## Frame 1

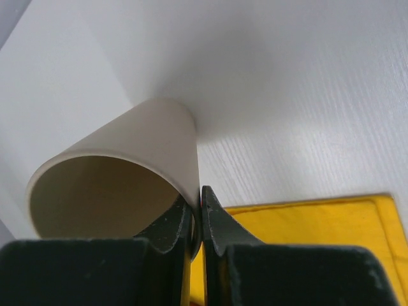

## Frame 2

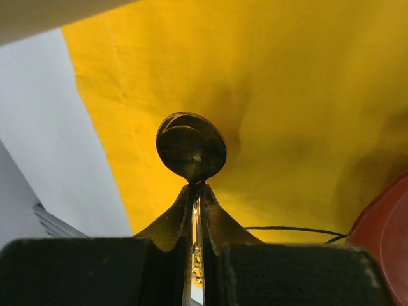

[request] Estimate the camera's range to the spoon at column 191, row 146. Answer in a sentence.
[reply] As far as I can tell, the spoon at column 191, row 146 is 12.4 cm from the camera.
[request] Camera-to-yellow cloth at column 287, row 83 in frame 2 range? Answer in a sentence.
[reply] Along the camera's viewing axis, the yellow cloth at column 287, row 83 in frame 2 is 9.7 cm out.
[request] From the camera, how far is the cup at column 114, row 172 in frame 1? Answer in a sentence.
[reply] From where the picture was taken, the cup at column 114, row 172 in frame 1 is about 18.6 cm away.
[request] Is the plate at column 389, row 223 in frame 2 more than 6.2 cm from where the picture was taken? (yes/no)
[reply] yes
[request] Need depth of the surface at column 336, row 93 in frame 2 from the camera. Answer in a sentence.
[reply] The estimated depth of the surface at column 336, row 93 in frame 2 from the camera is 8.9 cm.
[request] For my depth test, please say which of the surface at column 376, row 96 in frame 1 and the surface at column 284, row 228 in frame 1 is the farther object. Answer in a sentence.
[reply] Comparing the surface at column 284, row 228 in frame 1 and the surface at column 376, row 96 in frame 1, the more distant object is the surface at column 284, row 228 in frame 1.
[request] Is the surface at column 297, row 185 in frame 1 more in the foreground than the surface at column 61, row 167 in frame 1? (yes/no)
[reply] no
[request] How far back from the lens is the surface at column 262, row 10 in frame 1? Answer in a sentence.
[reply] The surface at column 262, row 10 in frame 1 lies at roughly 16.1 cm from the camera.
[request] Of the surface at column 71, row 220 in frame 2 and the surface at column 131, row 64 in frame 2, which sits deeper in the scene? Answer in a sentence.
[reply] Comparing the surface at column 71, row 220 in frame 2 with the surface at column 131, row 64 in frame 2, the object at greater depth is the surface at column 71, row 220 in frame 2.
